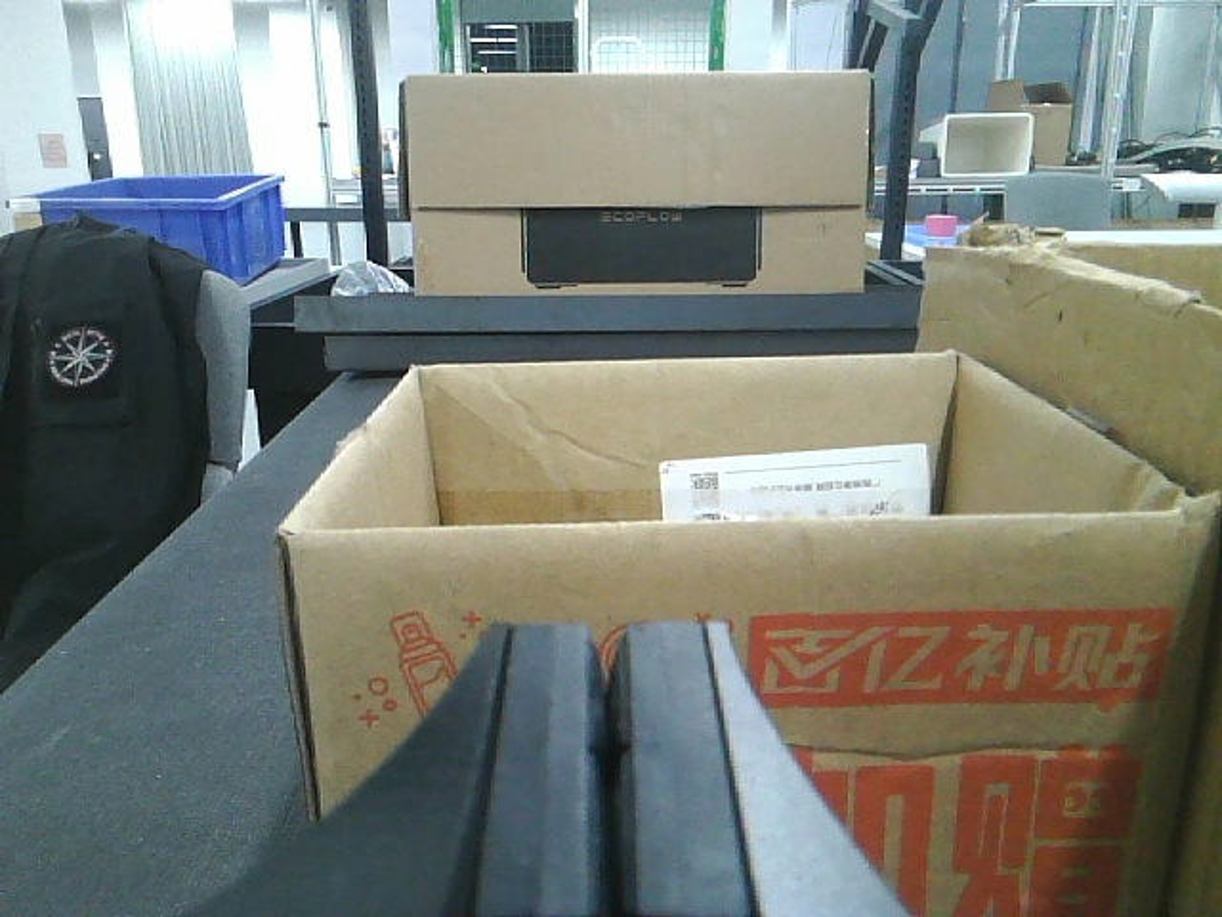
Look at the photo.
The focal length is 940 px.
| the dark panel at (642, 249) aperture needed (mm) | 73 |
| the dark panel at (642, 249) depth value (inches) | 37.9 |
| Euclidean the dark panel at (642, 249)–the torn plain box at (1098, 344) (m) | 0.701 |
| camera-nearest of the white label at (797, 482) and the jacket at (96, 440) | white label |
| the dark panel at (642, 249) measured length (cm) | 24.0 |
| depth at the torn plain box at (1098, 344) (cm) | 28.6 |
